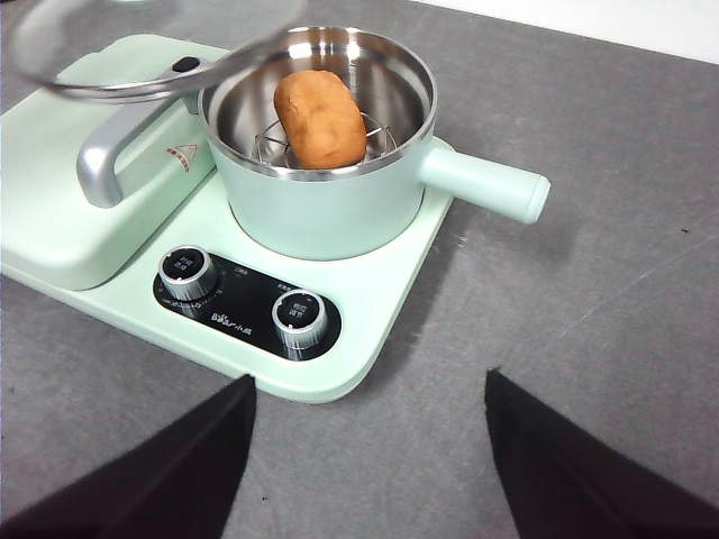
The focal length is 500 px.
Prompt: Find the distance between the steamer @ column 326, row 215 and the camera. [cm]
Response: 32.0 cm.

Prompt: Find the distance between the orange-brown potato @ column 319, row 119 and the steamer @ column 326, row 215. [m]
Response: 0.063 m.

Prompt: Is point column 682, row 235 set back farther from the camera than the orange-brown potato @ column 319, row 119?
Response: Yes.

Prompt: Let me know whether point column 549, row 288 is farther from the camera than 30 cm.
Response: Yes.

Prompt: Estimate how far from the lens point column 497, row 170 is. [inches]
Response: 12.7 in.

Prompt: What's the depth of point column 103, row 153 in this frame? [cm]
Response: 32.7 cm.

